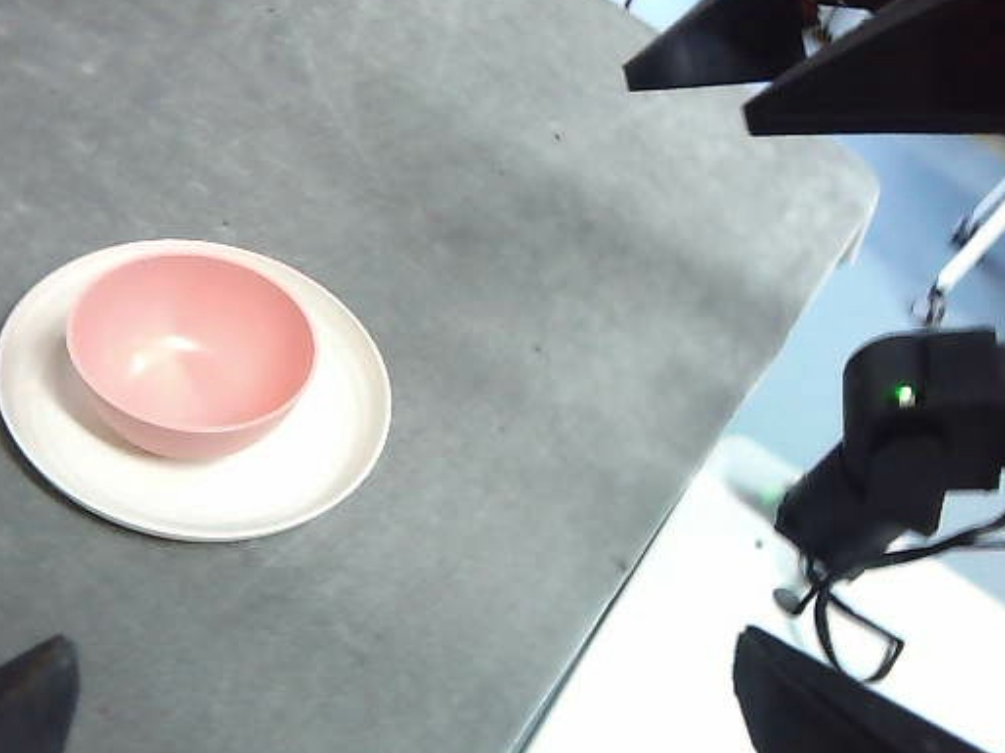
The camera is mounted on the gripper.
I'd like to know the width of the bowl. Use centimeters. 11.8 centimeters
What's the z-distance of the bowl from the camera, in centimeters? 48.8 centimeters
